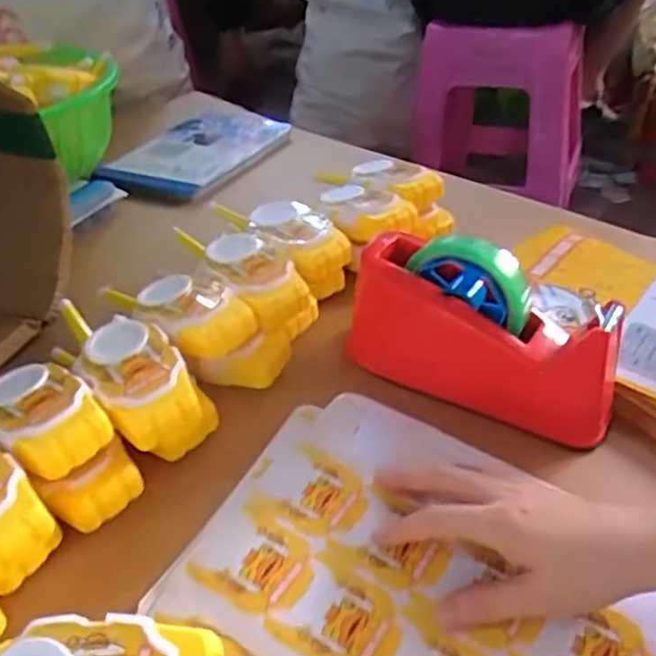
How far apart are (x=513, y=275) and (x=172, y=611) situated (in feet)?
1.010

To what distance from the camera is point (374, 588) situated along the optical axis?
0.399 meters

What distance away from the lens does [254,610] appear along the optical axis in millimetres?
390

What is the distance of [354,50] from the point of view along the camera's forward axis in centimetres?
156.0

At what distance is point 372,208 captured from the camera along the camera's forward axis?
61.6 centimetres

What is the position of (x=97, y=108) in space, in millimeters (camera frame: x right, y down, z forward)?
(-294, -280, 835)

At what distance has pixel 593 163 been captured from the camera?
1653 millimetres

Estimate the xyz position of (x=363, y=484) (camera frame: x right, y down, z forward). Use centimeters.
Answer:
(2.4, 10.5, 45.3)

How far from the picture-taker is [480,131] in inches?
62.89

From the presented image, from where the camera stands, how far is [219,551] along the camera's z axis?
0.418 metres

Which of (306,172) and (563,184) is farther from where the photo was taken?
(563,184)

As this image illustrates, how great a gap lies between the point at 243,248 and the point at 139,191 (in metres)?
0.320

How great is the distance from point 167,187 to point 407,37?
883mm

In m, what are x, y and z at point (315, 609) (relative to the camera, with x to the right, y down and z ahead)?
(-0.007, 0.160, 0.389)

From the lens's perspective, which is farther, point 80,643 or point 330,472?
point 330,472

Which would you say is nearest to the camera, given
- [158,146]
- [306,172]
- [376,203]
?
[376,203]

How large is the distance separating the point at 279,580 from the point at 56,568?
0.141 metres

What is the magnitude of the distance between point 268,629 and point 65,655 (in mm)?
115

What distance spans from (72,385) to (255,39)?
217.5 centimetres

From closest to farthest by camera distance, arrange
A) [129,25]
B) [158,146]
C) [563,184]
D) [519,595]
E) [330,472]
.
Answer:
[519,595] → [330,472] → [158,146] → [129,25] → [563,184]

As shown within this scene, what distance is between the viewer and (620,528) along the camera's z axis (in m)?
0.367

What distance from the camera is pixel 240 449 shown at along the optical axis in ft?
1.631

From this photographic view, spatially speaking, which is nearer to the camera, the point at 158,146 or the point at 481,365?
the point at 481,365
